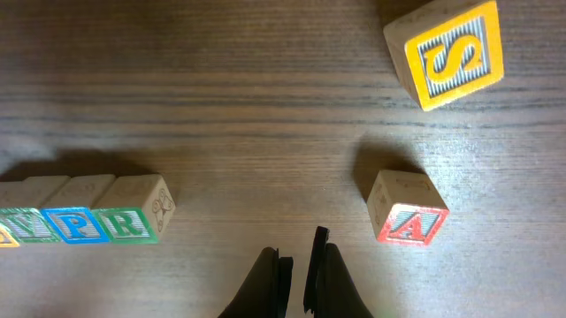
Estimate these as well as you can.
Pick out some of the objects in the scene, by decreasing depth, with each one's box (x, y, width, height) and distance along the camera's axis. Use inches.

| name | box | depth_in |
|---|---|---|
| wooden alphabet block | [0, 176, 69, 67] | 6.5 |
| wooden alphabet block | [42, 175, 73, 69] | 6.2 |
| wooden alphabet block | [94, 175, 81, 69] | 6.1 |
| wooden alphabet block | [367, 170, 82, 76] | 5.8 |
| wooden alphabet block | [384, 0, 120, 111] | 4.0 |

